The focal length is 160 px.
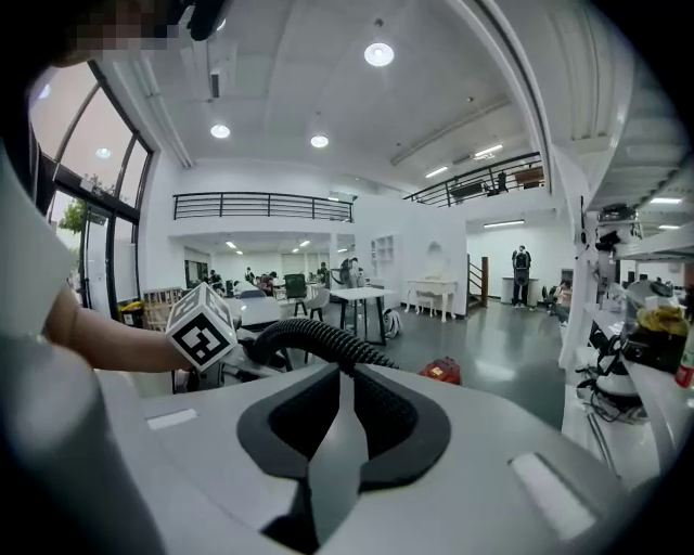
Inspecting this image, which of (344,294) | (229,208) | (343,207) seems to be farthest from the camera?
(343,207)

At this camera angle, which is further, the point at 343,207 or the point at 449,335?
the point at 343,207

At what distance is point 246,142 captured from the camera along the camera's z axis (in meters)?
3.840

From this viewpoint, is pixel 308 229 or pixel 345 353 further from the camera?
pixel 308 229

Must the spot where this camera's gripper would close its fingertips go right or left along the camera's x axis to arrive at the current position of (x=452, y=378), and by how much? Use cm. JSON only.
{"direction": "right", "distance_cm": 65.4}

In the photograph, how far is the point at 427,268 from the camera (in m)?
3.542

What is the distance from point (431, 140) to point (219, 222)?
311.98 inches

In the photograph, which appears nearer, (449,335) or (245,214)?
(449,335)

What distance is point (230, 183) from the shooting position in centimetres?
420.9

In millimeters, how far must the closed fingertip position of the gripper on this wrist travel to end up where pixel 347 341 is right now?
37

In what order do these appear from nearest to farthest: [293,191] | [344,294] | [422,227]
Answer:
[344,294], [422,227], [293,191]

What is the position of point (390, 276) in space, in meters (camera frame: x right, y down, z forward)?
(1.210, -0.152, 4.342)

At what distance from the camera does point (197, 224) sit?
3.826 meters

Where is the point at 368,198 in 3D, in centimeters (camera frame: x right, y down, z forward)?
(73.5, -279.5, 509.7)

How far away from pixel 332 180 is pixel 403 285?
498.7cm

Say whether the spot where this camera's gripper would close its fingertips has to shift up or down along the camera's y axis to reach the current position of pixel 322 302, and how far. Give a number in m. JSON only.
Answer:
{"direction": "down", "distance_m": 0.212}

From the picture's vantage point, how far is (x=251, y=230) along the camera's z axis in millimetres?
4519

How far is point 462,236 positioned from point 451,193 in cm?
262.9

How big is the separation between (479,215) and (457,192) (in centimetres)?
112.5

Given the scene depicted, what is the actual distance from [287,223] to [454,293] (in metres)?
5.074

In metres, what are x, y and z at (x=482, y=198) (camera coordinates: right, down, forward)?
(3.713, -2.292, 3.437)

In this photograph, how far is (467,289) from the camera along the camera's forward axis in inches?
113.79

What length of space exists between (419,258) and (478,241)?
2745 mm

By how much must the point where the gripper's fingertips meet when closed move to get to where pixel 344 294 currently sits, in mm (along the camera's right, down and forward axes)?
(-16, 94, 1931)

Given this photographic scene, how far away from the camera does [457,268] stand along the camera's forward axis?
2.977 m

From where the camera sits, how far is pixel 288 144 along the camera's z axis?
4423 mm

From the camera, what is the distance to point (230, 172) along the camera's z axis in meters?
4.153
